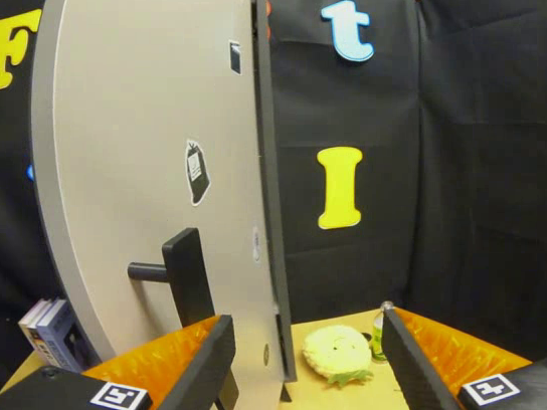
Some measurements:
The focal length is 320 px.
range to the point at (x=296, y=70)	947 millimetres
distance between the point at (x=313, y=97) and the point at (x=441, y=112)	465 millimetres
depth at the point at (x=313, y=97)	981 millimetres
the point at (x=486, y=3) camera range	649 millimetres
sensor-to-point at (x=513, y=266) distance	785 millimetres
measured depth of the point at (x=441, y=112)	981 millimetres
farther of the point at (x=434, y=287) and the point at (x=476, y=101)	The point at (x=434, y=287)
